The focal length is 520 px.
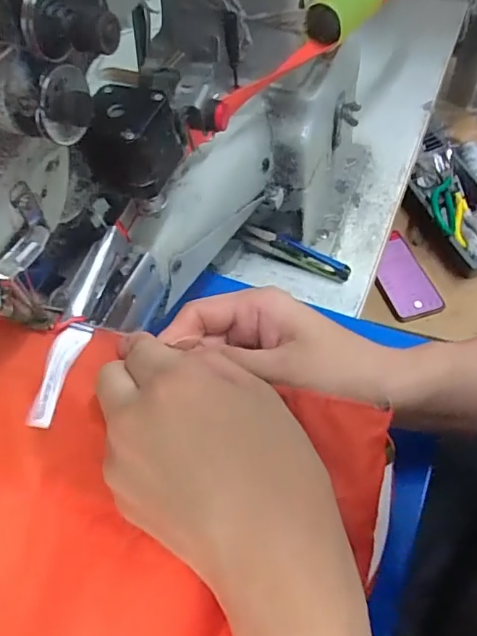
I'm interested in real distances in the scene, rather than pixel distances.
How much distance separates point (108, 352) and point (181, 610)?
0.465 feet

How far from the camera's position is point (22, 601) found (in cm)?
30.2

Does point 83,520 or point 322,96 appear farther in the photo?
point 322,96

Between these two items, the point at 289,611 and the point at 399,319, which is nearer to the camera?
the point at 289,611

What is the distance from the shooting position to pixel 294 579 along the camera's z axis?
0.198m

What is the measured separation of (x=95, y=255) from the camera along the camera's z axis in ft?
0.993

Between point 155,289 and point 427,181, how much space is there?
0.676 m

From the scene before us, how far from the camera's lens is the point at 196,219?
1.249ft

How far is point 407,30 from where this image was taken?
0.741 meters

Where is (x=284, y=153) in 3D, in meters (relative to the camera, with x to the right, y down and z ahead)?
(0.038, -0.139, 0.431)

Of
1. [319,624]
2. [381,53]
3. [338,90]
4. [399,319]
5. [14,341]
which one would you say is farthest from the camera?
[399,319]

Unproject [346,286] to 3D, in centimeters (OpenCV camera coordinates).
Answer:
(10.8, -3.2, 52.2)

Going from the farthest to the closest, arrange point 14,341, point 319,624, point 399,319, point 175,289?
point 399,319 > point 175,289 > point 14,341 > point 319,624

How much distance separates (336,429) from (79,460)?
140 millimetres

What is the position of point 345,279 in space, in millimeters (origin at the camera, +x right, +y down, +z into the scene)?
(107, -39, 518)

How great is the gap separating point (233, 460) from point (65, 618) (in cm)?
17.2

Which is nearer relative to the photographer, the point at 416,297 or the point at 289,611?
the point at 289,611

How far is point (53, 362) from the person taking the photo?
0.280 meters

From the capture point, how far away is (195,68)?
11.49 inches

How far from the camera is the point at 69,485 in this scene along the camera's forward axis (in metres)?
0.293

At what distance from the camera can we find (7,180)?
0.689 feet

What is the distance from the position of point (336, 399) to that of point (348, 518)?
0.061m

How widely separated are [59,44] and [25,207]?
0.076 metres
